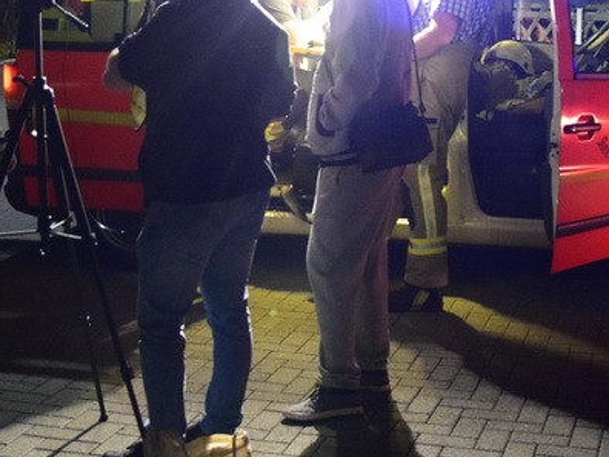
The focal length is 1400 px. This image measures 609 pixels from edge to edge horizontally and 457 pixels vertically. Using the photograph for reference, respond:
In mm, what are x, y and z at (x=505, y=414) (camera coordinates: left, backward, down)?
(-851, -5991, 789)

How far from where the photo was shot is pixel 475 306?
7824mm

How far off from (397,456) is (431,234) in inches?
84.0

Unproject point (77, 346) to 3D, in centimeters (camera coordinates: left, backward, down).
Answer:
(113, -699, 59)

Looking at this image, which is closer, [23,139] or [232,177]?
[232,177]

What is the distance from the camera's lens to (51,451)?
5.48 m

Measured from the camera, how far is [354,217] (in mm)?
5668

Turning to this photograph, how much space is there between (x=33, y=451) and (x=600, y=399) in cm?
248

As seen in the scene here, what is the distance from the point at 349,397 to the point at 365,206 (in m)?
0.83

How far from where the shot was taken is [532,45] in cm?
822

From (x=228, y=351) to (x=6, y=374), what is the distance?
200cm

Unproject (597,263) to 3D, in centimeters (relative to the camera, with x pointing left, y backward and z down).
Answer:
(-186, -893, 22)

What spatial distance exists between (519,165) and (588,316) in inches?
37.8

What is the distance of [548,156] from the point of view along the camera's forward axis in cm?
710

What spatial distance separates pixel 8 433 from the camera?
568 cm

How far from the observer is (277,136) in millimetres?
7594

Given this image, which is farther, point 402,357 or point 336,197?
point 402,357

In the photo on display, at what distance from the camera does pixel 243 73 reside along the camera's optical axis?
446cm

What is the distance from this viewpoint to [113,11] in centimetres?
803

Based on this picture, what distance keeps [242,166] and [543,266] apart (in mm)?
4743

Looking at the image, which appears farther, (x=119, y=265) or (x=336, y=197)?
(x=119, y=265)

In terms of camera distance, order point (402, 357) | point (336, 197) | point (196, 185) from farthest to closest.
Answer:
1. point (402, 357)
2. point (336, 197)
3. point (196, 185)

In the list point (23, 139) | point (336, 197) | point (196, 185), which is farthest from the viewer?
point (23, 139)
